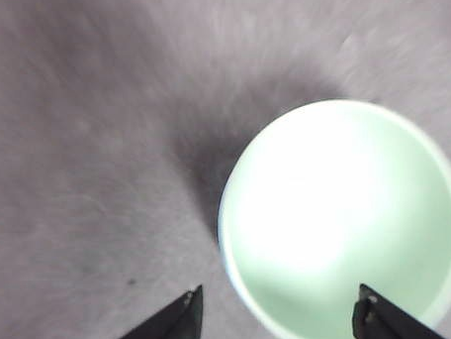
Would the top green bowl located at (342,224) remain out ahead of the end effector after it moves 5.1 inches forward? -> Yep.
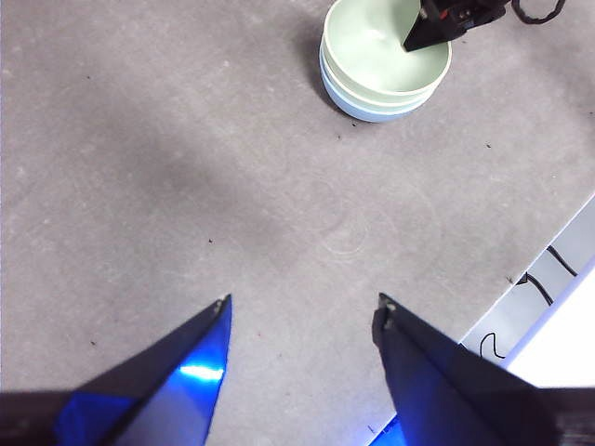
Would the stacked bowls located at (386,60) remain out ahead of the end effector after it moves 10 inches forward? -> Yep.
